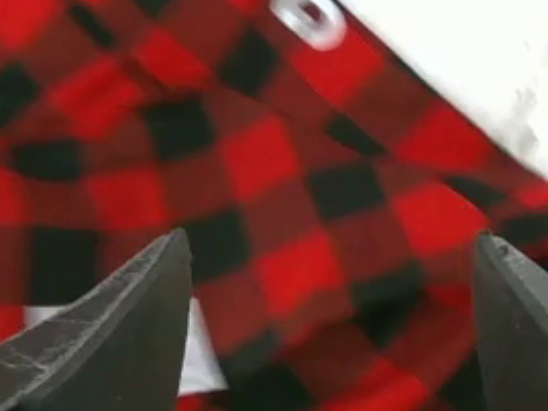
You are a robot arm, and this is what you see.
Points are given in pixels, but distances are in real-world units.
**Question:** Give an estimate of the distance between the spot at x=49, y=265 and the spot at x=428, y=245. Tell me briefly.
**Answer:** roughly 20.5 centimeters

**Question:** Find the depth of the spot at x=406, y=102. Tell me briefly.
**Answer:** Maybe 42.3 centimeters.

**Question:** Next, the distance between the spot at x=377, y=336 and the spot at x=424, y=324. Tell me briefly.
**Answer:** Looks like 2.4 centimeters.

